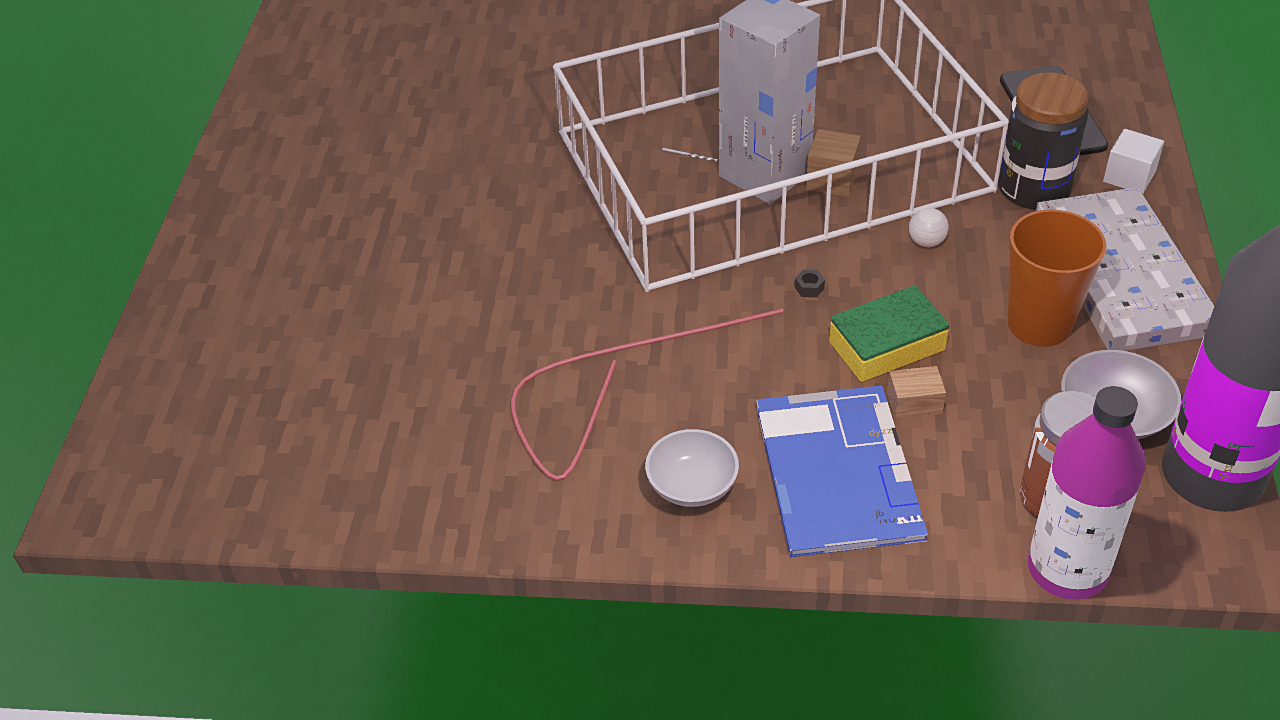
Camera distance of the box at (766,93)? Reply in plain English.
Measured from the camera, the box at (766,93) is 4.8 feet away.
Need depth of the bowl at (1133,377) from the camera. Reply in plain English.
Along the camera's viewing axis, the bowl at (1133,377) is 4.5 feet out.
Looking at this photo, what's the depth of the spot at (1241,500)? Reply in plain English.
The camera sees the spot at (1241,500) at a depth of 4.2 feet.
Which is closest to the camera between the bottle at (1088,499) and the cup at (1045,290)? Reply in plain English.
Of the two, the bottle at (1088,499) and the cup at (1045,290), the one nearest the camera is the bottle.
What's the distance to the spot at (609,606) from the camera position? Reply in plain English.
Relative to the camera, the spot at (609,606) sits at a depth of 6.6 feet.
